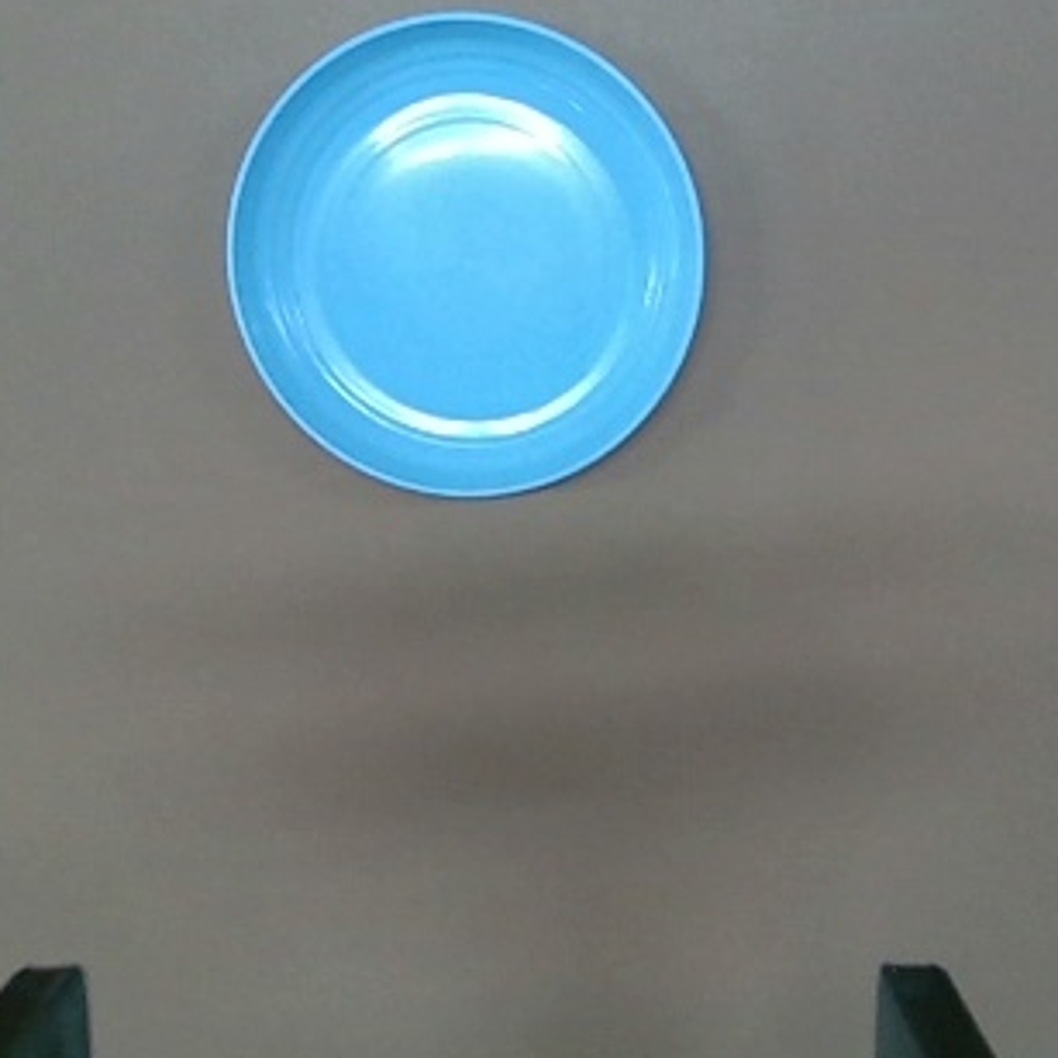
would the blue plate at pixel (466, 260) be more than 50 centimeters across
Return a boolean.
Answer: False
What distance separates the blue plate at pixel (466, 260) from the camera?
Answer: Approximately 56.9 centimeters
